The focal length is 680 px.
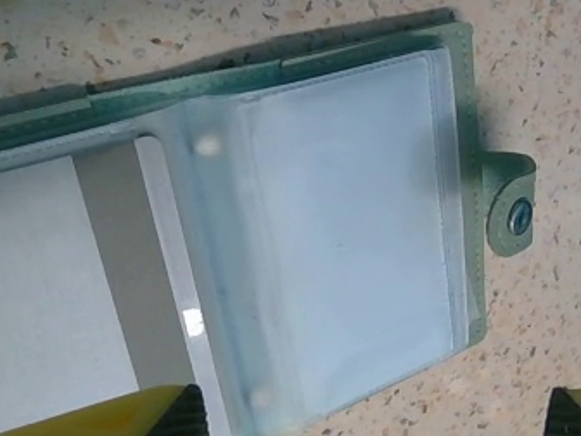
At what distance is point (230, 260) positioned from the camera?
16.4 cm

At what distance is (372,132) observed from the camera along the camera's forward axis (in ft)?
0.55

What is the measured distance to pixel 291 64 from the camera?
16.2cm

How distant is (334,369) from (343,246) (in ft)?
0.12

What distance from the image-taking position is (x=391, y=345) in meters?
0.19

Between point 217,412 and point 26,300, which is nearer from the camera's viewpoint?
point 26,300

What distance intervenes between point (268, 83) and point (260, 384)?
0.253 ft

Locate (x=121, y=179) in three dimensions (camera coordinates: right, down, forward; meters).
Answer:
(-0.035, -0.009, 0.148)

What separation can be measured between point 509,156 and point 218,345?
0.10m

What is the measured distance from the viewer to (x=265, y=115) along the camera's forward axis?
0.510 ft

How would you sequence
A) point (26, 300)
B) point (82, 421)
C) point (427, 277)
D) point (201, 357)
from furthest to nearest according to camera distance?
point (427, 277) > point (201, 357) > point (26, 300) > point (82, 421)

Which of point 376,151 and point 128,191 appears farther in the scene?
point 376,151

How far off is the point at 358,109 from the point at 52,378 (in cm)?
9.2

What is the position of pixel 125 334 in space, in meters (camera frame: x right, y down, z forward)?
(-0.037, 0.026, 0.159)

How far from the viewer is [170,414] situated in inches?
3.32

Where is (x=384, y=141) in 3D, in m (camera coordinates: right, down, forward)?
(0.024, -0.020, 0.169)

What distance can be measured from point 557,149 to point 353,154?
86mm

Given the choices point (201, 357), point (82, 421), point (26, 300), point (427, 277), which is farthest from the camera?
point (427, 277)

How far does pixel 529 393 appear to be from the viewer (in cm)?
24.4

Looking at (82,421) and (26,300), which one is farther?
(26,300)

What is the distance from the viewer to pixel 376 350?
190 mm

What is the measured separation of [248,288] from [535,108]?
10.8cm

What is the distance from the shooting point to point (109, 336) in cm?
15.8
